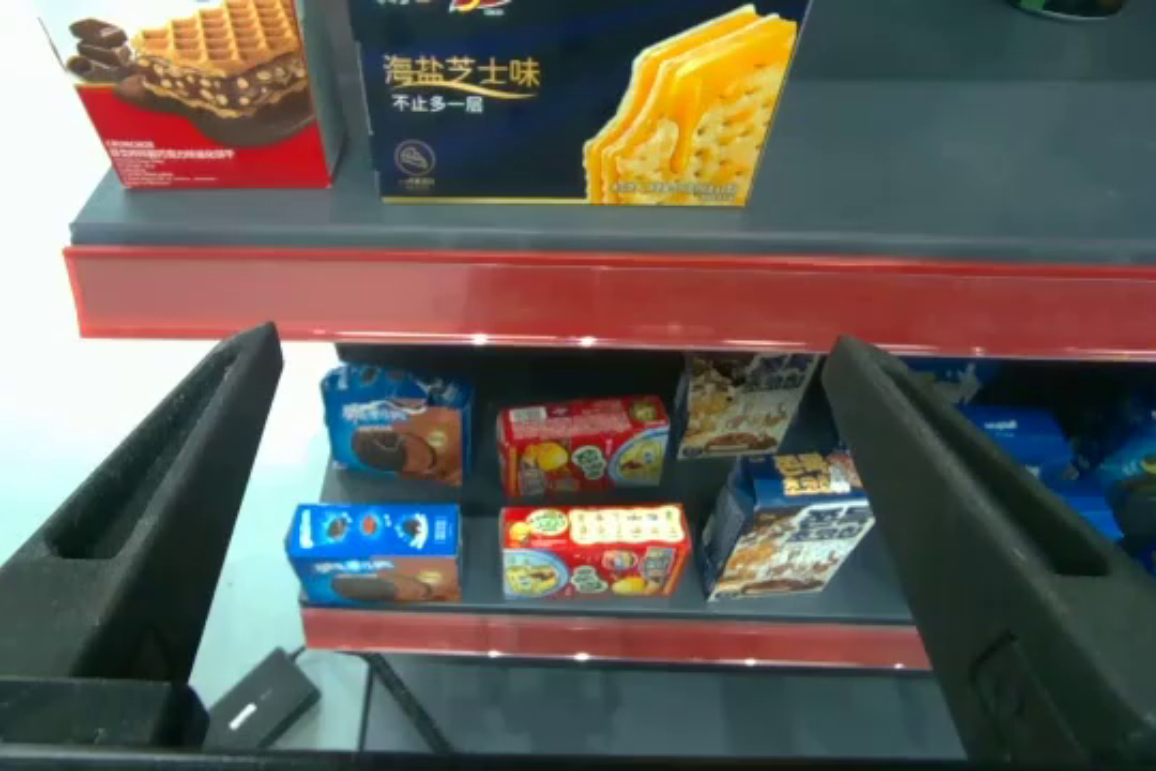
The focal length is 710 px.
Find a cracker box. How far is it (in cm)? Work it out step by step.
Location: (579, 549)
Endpoints: (504, 554), (690, 549)
Span in pixels = √((690 - 504)² + (554 - 549)²) = 186 px
Physical span ≈ 14.3 cm
Depth = focal length · physical span / span in pixels = 710 · 14.3 / 186 = 54.6 cm
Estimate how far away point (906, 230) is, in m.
0.284
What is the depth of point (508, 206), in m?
0.289
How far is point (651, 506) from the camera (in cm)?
56.1
